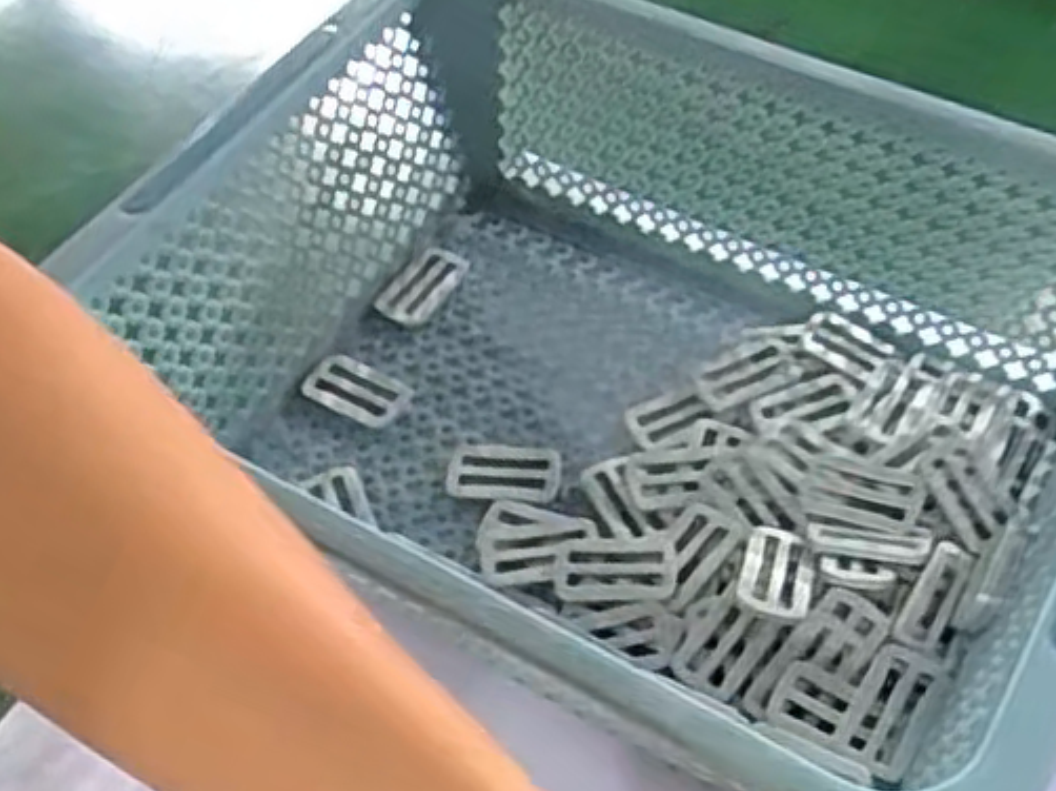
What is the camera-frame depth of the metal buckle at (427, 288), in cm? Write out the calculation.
Opposite edges: (454, 252), (389, 322)
Actual size parallel to the image plane ≈ 4.7 cm
Apparent size = √((454 − 389)² + (322 − 252)²) = 96 px
Focal length ≈ 1260 px
Distance from the camera = focal length × actual size / apparent size = 1260 × 4.7 / 96 = 61.7 cm
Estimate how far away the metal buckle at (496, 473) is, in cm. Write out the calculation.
Opposite edges: (445, 473), (561, 475)
Actual size parallel to the image plane ≈ 5.1 cm
Apparent size = √((561 − 445)² + (475 − 473)²) = 116 px
Distance from the camera = focal length × actual size / apparent size = 1260 × 5.1 / 116 = 55.4 cm
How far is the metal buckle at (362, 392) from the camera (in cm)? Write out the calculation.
Opposite edges: (310, 371), (402, 413)
Actual size parallel to the image plane ≈ 4.7 cm
Apparent size = √((402 − 310)² + (413 − 371)²) = 101 px
Distance from the camera = focal length × actual size / apparent size = 1260 × 4.7 / 101 = 58.6 cm
